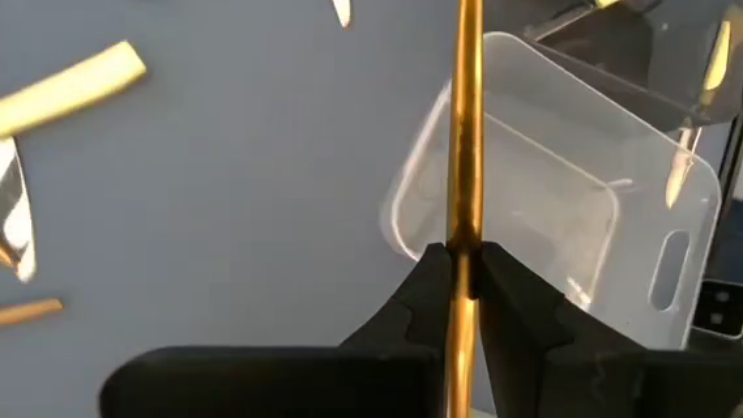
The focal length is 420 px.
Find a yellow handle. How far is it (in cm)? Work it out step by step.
Position in the image: (99, 76)
Edges: (58, 73), (76, 109)
Apparent size = √((76 - 58)² + (109 - 73)²) = 40 px
Actual size ≈ 2.1 cm
Depth = focal length · actual size / apparent size = 420 · 2.1 / 40 = 22.1 cm
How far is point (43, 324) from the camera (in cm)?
21.9
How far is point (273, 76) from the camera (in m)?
0.275
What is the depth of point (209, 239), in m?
0.250
